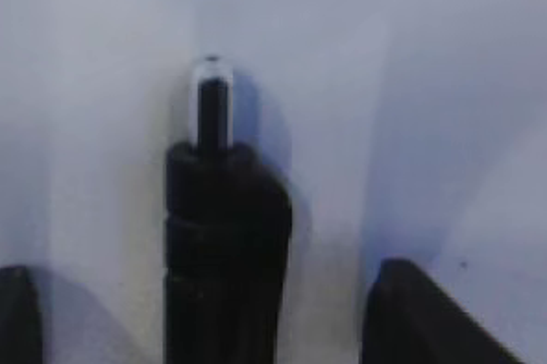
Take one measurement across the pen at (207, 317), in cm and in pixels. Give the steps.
Actual span ≈ 1.5 cm
Endpoints: (162, 317), (277, 319)
Span in pixels = sqrt((277 - 162)^2 + (319 - 317)^2) = 115 px
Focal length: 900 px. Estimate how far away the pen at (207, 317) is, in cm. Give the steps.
Depth = focal length * actual span / span in pixels = 900 * 1.5 / 115 = 11.7 cm
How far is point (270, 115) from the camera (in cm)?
11.7
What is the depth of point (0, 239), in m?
0.118
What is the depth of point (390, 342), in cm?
10.4
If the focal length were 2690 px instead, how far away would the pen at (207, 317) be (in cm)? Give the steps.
Depth = focal length * actual span / span in pixels = 2690 * 1.5 / 115 = 35.1 cm
